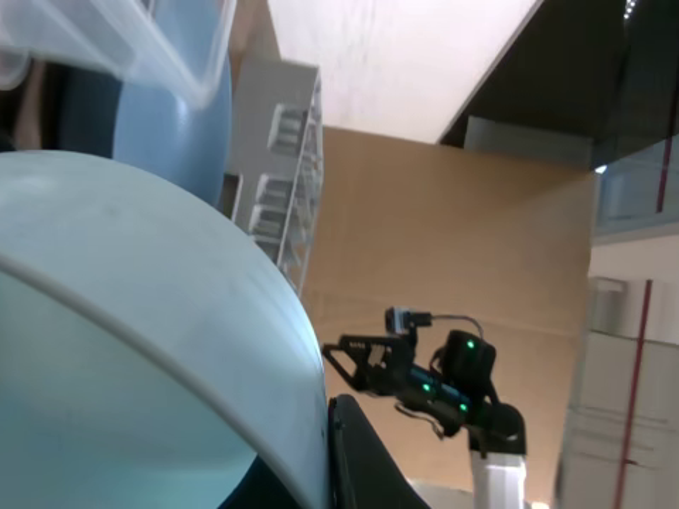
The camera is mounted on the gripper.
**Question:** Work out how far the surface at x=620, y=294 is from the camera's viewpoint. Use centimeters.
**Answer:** 278.1

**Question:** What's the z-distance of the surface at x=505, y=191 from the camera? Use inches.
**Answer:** 45.3

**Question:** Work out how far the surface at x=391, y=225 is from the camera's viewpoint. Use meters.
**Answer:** 1.137

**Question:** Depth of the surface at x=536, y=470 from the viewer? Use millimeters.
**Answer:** 1107

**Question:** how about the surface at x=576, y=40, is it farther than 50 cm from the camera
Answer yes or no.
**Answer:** Yes

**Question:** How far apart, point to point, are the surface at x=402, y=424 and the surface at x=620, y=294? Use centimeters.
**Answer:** 228.0

